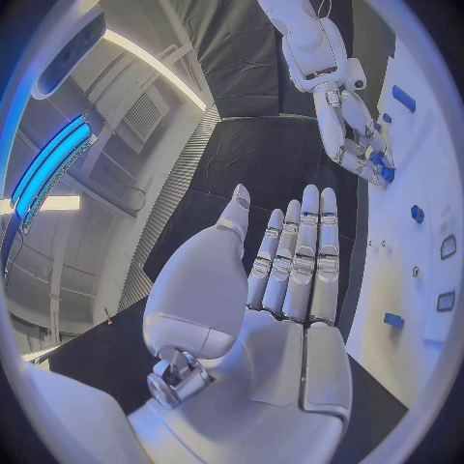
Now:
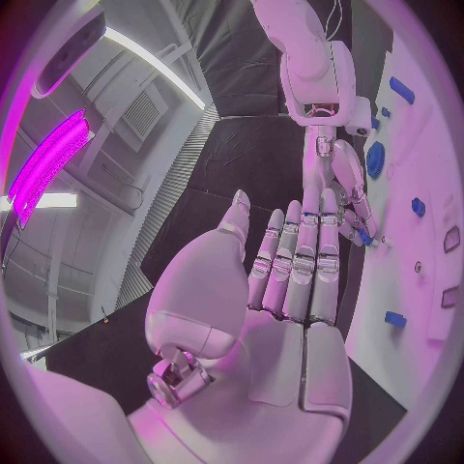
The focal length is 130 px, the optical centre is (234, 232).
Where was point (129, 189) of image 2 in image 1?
[131, 191]
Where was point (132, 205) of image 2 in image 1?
[135, 206]
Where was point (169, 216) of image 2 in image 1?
[172, 217]
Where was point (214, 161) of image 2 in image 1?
[215, 163]
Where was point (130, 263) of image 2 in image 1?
[133, 264]
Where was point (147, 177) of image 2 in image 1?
[149, 178]
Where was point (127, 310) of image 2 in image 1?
[130, 312]
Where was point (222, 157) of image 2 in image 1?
[224, 158]
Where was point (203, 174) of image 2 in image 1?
[205, 175]
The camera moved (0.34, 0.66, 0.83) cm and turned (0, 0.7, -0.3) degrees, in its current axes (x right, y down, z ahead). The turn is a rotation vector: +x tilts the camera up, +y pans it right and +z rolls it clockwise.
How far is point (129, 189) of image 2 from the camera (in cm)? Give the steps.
In image 1: (131, 191)
Lens distortion: too large to triangulate
Depth ≈ 152.7 cm
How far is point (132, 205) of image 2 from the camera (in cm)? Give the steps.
In image 1: (135, 206)
Lens distortion: too large to triangulate
Depth ≈ 144.1 cm
